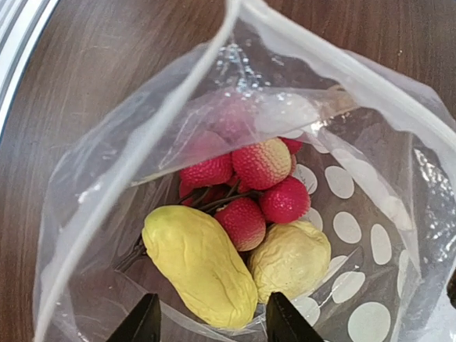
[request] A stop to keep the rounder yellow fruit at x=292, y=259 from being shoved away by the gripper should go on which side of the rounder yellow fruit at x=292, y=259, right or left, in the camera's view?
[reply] right
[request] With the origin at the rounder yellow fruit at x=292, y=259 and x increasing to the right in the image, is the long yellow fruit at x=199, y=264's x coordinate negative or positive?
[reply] negative
